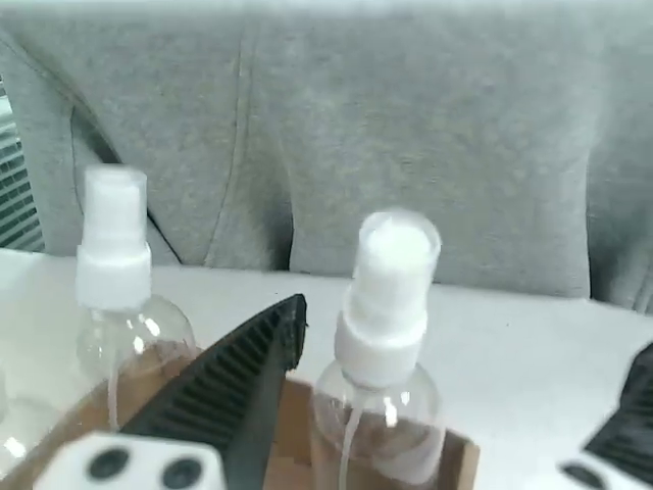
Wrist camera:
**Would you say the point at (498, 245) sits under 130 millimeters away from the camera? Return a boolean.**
False

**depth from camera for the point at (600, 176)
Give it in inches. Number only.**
10.5

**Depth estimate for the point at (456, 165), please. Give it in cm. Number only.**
27.2

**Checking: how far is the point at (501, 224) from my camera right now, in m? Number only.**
0.293

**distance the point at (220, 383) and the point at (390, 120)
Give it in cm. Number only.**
20.1

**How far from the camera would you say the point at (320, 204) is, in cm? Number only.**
31.4

